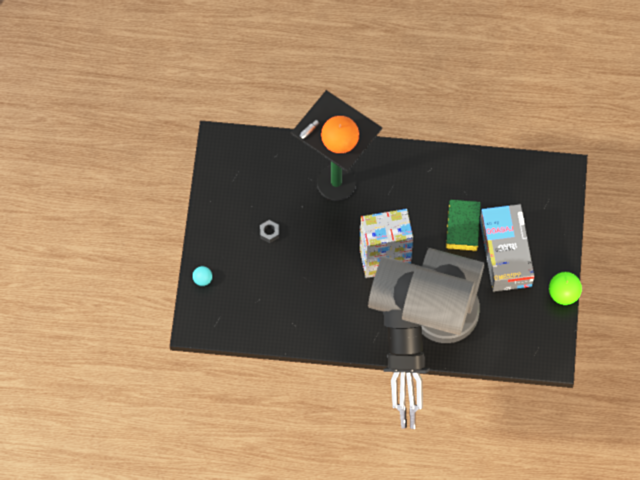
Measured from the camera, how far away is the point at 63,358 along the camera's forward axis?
5.466 m

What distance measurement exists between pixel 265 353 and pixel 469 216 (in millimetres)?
520

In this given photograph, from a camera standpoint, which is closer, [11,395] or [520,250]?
[520,250]

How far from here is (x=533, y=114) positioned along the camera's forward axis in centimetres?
571.5

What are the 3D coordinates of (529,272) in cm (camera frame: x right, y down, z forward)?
(43.3, 6.7, 453.6)

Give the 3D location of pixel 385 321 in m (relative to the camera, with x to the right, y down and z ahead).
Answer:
(0.129, 0.161, 4.331)

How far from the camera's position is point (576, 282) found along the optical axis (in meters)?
4.533

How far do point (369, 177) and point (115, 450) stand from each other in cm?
112.2

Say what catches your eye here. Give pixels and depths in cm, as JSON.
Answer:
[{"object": "box", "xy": [506, 247], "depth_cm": 455.8}]

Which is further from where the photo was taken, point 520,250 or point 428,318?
point 520,250

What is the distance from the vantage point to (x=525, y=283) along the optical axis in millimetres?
4569

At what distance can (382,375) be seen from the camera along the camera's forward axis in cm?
544.4

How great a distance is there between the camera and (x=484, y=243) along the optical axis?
15.171 ft

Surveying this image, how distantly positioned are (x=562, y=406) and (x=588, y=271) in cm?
36.7

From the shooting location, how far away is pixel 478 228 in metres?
4.610

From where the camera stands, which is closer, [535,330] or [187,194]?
[535,330]

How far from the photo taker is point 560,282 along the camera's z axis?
4.529m

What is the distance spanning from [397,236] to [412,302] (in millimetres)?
313
